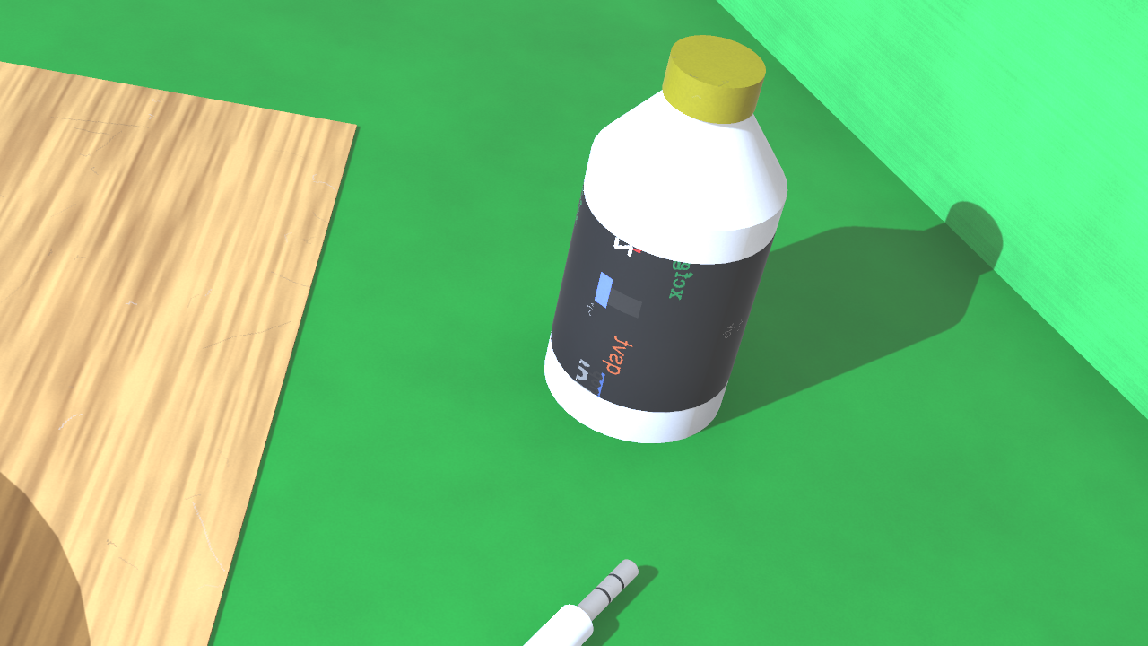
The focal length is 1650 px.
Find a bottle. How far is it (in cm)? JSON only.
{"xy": [667, 250], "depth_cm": 51.4}
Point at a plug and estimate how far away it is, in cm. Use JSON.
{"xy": [581, 616], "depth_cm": 48.9}
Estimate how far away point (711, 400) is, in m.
0.569
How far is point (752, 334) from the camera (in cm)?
62.3
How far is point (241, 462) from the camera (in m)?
0.526
